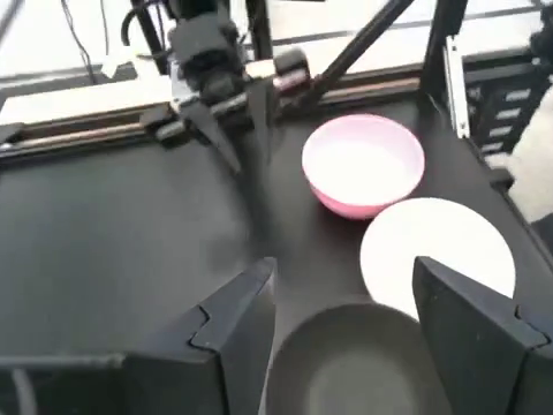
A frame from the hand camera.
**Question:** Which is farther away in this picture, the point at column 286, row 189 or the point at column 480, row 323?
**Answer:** The point at column 286, row 189.

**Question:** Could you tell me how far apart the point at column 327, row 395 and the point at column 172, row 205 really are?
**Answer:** 32.9 centimetres.

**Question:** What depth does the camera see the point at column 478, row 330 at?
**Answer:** 6.8 centimetres.

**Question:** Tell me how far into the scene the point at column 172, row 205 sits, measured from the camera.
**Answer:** 54.4 centimetres.

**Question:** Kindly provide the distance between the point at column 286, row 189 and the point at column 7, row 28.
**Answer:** 323.4 centimetres.

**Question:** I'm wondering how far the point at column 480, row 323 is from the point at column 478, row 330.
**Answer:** 0.2 centimetres.

